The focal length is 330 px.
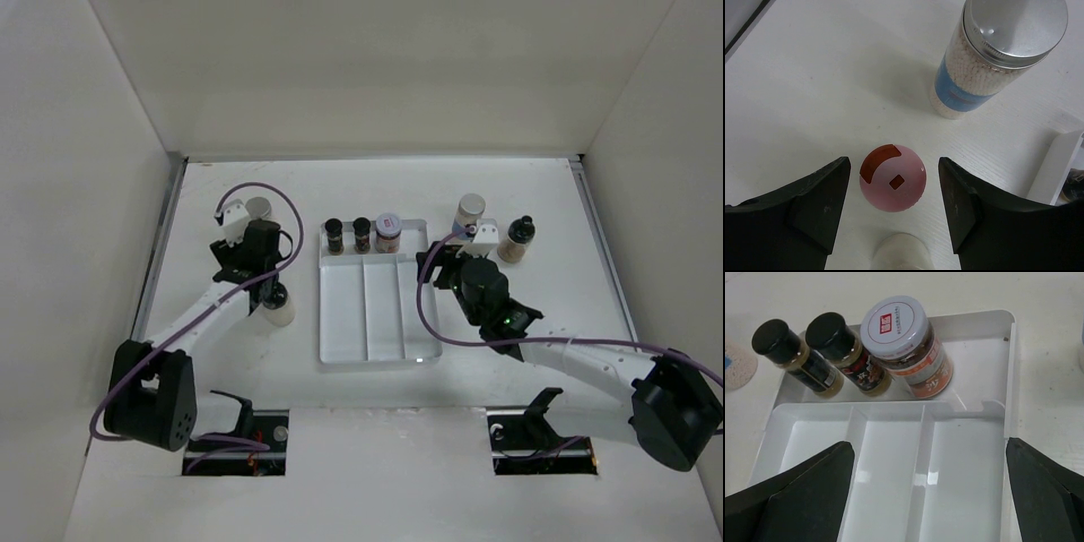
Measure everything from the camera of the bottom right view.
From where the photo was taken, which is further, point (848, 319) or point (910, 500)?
point (848, 319)

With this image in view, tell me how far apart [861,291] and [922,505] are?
0.318m

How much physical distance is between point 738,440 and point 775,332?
0.610ft

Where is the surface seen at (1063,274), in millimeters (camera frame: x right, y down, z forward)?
(182, -152, 354)

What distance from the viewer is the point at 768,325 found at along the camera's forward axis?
33.9 centimetres

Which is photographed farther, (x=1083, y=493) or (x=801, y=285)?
(x=801, y=285)

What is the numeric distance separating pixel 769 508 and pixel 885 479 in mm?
255

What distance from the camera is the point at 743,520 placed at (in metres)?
0.073

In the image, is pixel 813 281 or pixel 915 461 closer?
pixel 915 461

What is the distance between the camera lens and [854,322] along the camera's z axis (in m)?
0.455

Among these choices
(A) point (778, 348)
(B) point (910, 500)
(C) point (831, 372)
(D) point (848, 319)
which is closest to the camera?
(B) point (910, 500)

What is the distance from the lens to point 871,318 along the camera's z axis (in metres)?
0.300

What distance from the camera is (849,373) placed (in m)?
0.343

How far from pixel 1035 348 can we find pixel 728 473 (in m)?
0.393

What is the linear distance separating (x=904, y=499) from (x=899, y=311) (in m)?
0.174

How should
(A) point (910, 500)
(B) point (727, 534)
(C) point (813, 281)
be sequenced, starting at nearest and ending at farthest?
1. (B) point (727, 534)
2. (A) point (910, 500)
3. (C) point (813, 281)

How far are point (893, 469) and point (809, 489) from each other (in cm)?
23.3

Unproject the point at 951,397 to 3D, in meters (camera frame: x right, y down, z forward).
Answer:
(0.050, -0.010, 0.343)

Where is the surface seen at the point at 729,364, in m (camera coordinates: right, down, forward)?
(-0.231, -0.056, 0.458)

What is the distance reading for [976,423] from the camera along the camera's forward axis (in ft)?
1.039

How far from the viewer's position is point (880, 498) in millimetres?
327

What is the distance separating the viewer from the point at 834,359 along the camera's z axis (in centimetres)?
32.0

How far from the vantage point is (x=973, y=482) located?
29.5cm
